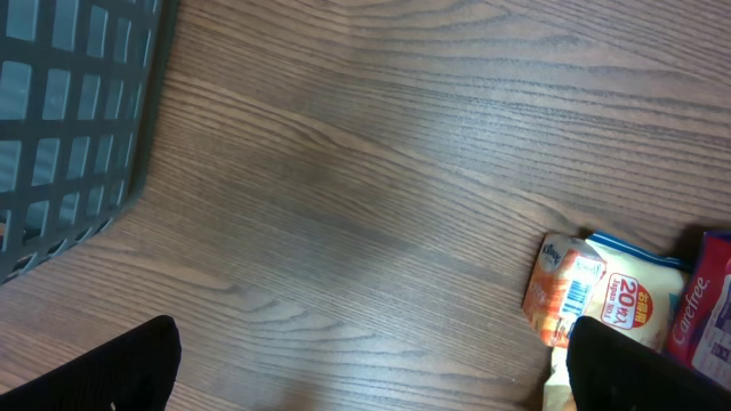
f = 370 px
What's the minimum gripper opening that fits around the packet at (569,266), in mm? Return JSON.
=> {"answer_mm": 44}
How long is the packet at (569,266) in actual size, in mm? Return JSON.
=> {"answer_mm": 75}
